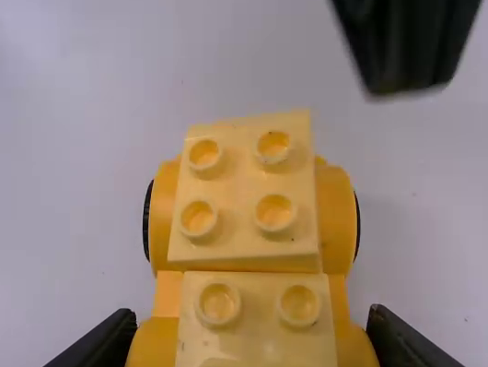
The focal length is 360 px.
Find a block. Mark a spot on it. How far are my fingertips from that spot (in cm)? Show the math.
Where the fingertips would meet: pixel (250, 327), depth ≈ 9.5 cm
Block: pixel (256, 334), depth ≈ 7.1 cm
Ahead = object depth - fingertip depth = 7.1 - 9.5 = -2.4 cm
Right of the fingertips ≈ 0.1 cm
Down from the fingertips ≈ -0.8 cm
Straight-line distance = sqrt(ahead^2 + right^2 + down^2) = sqrt((-2.4)^2 + 0.1^2 + (-0.8)^2) = 2.5 cm
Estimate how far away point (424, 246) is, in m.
0.126
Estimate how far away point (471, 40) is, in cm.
18.5
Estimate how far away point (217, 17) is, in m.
0.194
